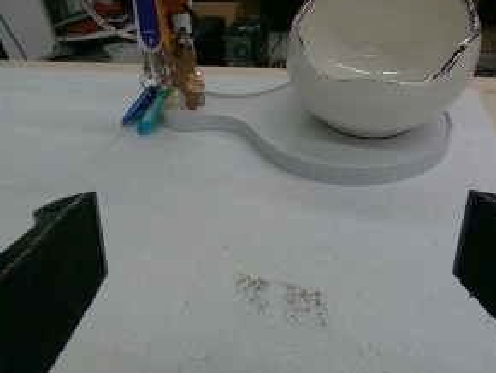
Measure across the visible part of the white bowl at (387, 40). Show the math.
True size ~ 12.4 cm
Edges: (288, 61), (476, 61)
Size in pixels = 476 - 288 = 188 px
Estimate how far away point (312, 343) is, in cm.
17.6
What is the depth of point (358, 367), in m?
0.166
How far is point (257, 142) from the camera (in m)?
0.306
